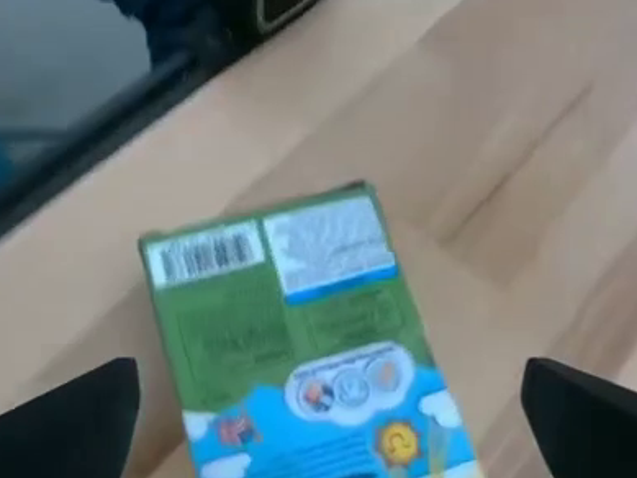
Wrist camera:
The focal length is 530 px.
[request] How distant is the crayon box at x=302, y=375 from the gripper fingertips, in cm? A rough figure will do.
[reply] 3
